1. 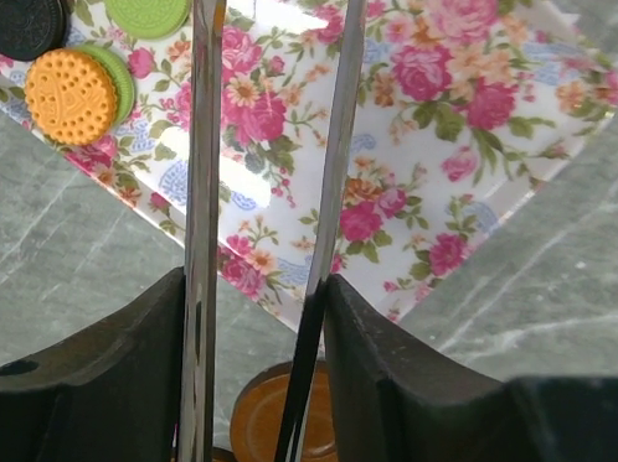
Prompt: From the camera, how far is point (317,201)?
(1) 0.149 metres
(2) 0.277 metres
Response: (2) 0.277 metres

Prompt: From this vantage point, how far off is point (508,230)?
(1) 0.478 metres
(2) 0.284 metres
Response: (2) 0.284 metres

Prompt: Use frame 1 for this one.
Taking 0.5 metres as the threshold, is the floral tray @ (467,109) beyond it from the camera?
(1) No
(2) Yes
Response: (1) No

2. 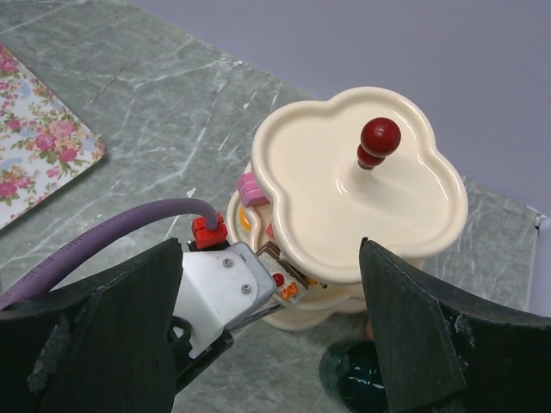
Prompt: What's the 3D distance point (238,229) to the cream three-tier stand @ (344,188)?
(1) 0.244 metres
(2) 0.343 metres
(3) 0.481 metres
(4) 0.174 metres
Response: (1) 0.244 metres

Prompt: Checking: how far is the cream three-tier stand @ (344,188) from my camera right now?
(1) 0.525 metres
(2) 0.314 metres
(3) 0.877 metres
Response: (2) 0.314 metres

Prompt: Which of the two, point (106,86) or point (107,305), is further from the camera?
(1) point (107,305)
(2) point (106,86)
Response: (2) point (106,86)

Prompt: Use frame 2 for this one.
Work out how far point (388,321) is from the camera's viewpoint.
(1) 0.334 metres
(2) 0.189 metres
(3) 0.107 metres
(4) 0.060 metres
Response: (3) 0.107 metres

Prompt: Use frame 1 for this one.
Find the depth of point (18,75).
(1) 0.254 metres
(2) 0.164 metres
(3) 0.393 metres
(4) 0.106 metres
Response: (1) 0.254 metres

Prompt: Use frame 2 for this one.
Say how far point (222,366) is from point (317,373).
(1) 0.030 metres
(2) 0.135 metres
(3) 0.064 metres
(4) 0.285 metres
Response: (2) 0.135 metres

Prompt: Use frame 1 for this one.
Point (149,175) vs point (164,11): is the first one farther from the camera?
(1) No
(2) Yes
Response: (2) Yes

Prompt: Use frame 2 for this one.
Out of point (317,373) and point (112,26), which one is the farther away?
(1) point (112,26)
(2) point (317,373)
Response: (1) point (112,26)

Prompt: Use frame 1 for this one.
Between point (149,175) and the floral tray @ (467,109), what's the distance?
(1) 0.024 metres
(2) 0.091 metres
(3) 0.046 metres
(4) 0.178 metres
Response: (4) 0.178 metres

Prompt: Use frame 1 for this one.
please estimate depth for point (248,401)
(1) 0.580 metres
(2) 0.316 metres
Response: (2) 0.316 metres

